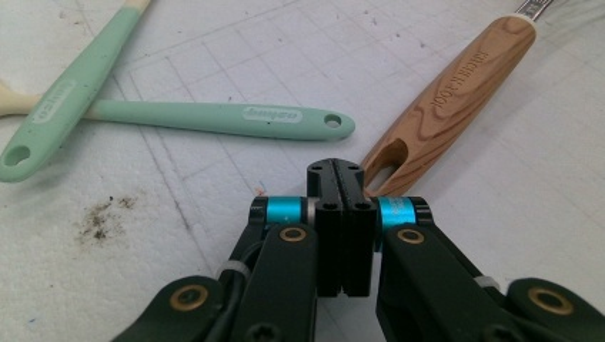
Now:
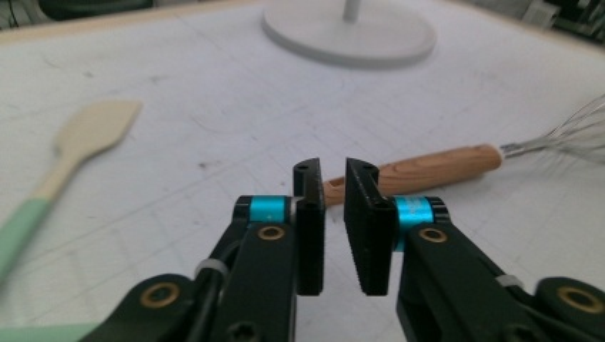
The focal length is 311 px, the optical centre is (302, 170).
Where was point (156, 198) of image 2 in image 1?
[238, 19]
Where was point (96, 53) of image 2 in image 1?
out of view
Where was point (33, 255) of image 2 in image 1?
[134, 58]
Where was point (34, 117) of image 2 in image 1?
out of view
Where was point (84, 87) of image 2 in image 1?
out of view
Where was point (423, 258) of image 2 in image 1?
on the gripper
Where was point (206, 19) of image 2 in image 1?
out of view
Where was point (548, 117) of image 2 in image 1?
out of view
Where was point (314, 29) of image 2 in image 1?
out of view
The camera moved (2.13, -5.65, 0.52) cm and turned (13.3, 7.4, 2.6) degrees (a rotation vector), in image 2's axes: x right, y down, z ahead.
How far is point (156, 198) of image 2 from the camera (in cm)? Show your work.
In image 1: (238, 19)
Lens distortion: small
With the camera's turn undone = (238, 19) rotated by (-13.3, -7.4, -2.6) degrees = (197, 101)
Disparity in y = 101 - 198 = -97 px
Pixels from centre = 101 - 170 = -69 px
Depth = (focal length · move down - pixels from centre · move ahead) / disparity = (311 · (-5.65) - (-69) · 0.52) / (-97) = (-1757.15 - (-35.88)) / (-97) = -1721.27 / (-97) = 17.7 cm
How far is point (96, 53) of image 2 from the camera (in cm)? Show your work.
In image 1: out of view, so can't triangulate
Depth by eye ≈ 28.6 cm
